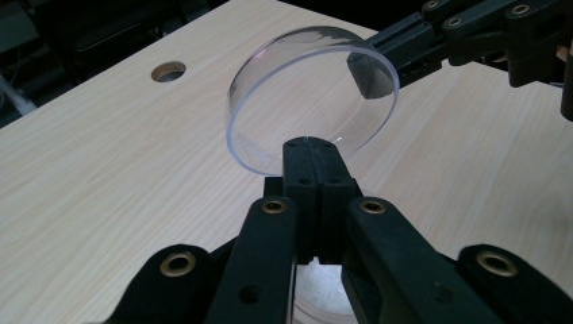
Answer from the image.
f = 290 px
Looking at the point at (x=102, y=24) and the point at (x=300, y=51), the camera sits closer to the point at (x=300, y=51).
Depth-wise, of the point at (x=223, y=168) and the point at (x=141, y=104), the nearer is the point at (x=223, y=168).
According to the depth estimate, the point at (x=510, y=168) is 28.4 cm from the camera.
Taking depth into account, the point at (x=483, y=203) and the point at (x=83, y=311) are 34.7 cm apart.
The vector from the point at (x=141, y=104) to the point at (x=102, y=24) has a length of 81.8 cm.
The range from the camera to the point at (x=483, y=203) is 26.2 cm.
